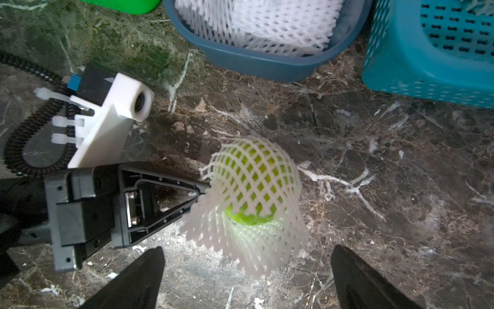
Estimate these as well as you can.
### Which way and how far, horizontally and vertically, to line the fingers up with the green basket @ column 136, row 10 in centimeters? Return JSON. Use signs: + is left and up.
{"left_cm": 12.4, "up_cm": 14.1}

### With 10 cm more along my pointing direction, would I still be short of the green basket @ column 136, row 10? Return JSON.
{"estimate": true}

